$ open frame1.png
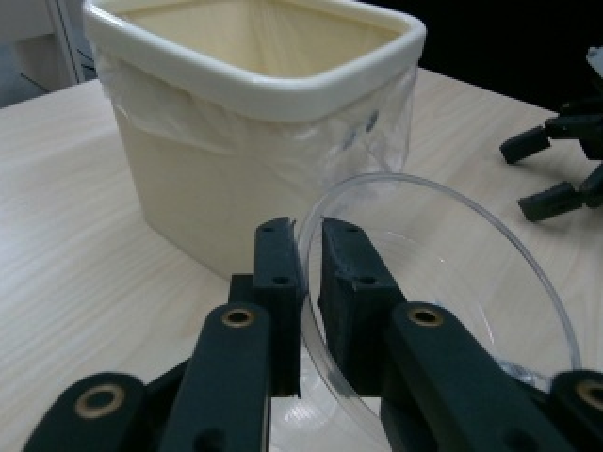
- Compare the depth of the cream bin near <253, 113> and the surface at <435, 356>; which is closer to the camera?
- the surface at <435, 356>
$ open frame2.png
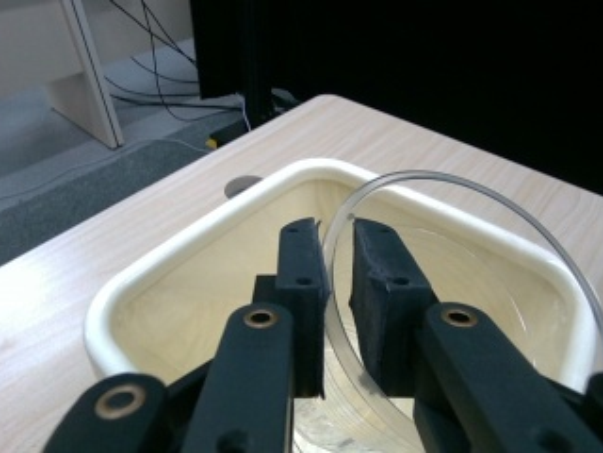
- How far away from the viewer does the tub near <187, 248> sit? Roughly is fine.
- around 18 cm
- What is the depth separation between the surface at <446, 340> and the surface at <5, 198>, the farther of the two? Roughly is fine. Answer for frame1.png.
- around 25 cm
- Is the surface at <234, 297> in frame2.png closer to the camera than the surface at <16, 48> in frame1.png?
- yep
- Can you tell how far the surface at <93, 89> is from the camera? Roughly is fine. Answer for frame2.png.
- around 150 cm
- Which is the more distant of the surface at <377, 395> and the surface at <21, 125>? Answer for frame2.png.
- the surface at <21, 125>
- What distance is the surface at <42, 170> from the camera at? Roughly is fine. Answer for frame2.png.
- around 154 cm
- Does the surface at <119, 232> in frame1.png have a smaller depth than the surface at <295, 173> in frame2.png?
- nope
